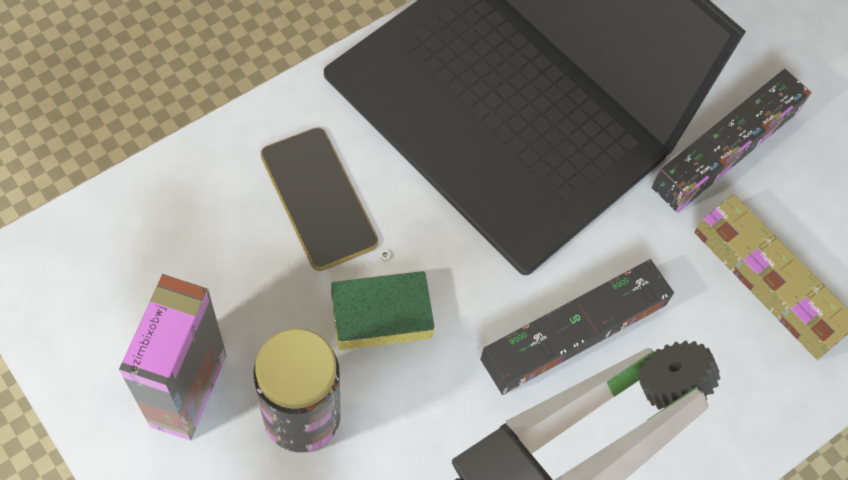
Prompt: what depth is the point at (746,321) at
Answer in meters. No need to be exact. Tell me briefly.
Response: The depth is 1.2 m.

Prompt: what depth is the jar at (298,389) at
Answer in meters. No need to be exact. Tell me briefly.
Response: The depth is 1.0 m.

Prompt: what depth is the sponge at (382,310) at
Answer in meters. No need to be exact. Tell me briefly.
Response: The depth is 1.2 m.

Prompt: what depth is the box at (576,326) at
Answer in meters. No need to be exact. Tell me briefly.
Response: The depth is 1.2 m.

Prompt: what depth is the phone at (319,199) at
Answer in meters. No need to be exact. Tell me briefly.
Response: The depth is 1.3 m.

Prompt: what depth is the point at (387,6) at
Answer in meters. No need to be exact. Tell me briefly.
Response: The depth is 2.1 m.

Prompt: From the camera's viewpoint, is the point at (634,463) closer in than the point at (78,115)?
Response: Yep.

